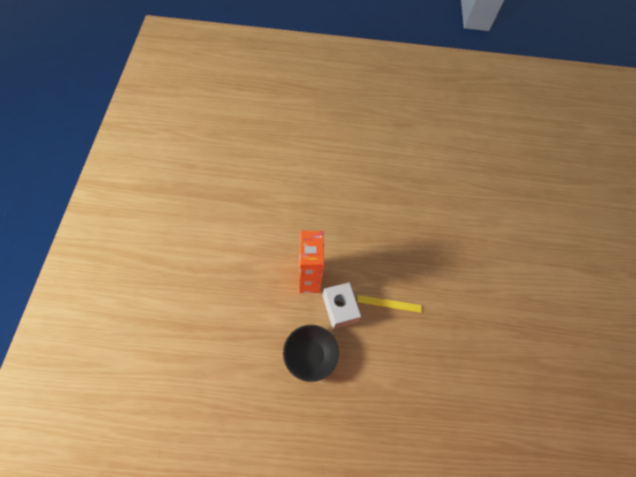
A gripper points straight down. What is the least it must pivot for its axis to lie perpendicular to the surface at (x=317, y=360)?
2°.
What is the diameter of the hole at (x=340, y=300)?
2.2 centimeters.
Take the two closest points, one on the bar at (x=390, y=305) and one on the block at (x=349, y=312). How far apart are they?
1.0 centimeters.
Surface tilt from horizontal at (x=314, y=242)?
0°.
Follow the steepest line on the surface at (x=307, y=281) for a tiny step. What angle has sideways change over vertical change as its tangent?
0°.
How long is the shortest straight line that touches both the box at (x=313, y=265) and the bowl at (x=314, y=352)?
6.2 centimeters.
